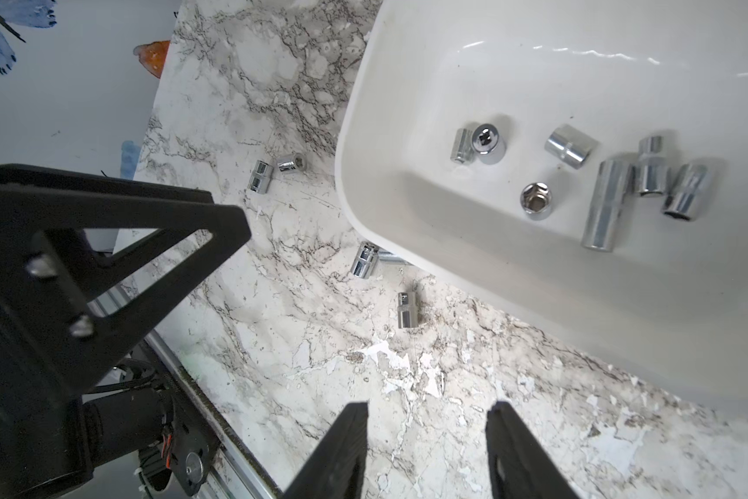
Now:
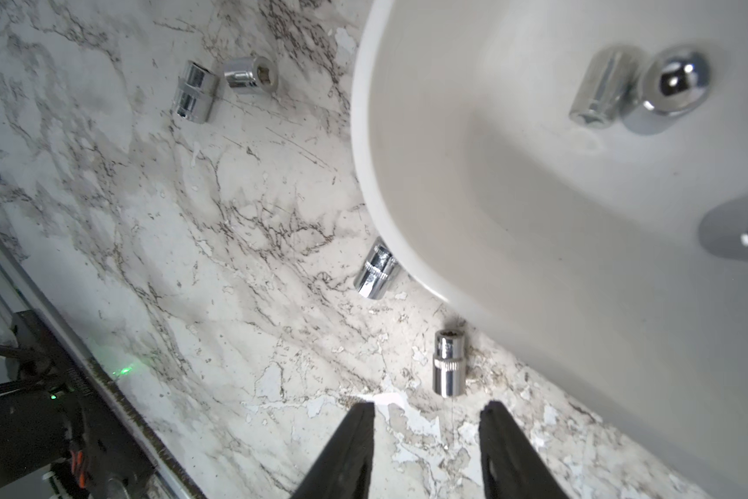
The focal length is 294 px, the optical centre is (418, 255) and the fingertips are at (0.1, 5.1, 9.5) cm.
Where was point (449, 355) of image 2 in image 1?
[405, 302]
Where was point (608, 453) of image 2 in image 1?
[506, 353]
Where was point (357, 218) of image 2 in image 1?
[352, 235]
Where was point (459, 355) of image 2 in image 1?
[412, 303]
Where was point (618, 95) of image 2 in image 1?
[469, 148]
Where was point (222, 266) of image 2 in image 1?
[273, 280]
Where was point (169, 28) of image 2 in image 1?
[246, 144]
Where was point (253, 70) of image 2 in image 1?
[293, 160]
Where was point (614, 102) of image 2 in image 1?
[468, 151]
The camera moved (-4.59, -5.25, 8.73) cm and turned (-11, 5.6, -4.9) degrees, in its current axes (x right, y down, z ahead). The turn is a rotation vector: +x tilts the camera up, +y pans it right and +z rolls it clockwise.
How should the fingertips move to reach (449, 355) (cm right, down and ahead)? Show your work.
Match in image 1: (405, 302)
Lens distortion: small
Corrected for the turn = (405, 302) rotated by (11, -5.6, 4.9) degrees = (375, 243)
Disparity in y = 243 − 355 = -112 px
Pixels from centre = 243 − 255 = -12 px
Depth = (focal length × move down − pixels from centre × move ahead) ÷ disparity = (294 × (-5.25) − (-12) × 8.73) ÷ (-112) = (-1543.5 − (-104.76)) ÷ (-112) = -1438.74 ÷ (-112) = 12.8 cm
Right of the camera ≈ 1.4 cm
Down from the camera ≈ 4.1 cm
Offset = (right, down, depth) − fingertips = (1.4, 4.1, 12.8) − (0.1, 5.1, 9.5) = (1.3, -1.0, 3.3) cm
Between the fingers? no
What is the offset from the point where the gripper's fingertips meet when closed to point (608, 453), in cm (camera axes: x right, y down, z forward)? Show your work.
Match in image 1: (506, 353)
Lens distortion: small
Corrected for the turn = (506, 353) rotated by (11, -5.6, 4.9) degrees = (467, 297)
Disparity in y = 297 − 453 = -156 px
Pixels from centre = 297 − 255 = 42 px
Depth = (focal length × move down − pixels from centre × move ahead) ÷ disparity = (294 × (-5.25) − 42 × 8.73) ÷ (-156) = (-1543.5 − 366.66) ÷ (-156) = -1910.16 ÷ (-156) = 12.2 cm
Right of the camera ≈ 7.9 cm
Down from the camera ≈ 7.7 cm
Offset = (right, down, depth) − fingertips = (7.9, 7.7, 12.2) − (0.1, 5.1, 9.5) = (7.8, 2.6, 2.7) cm
Between the fingers? no
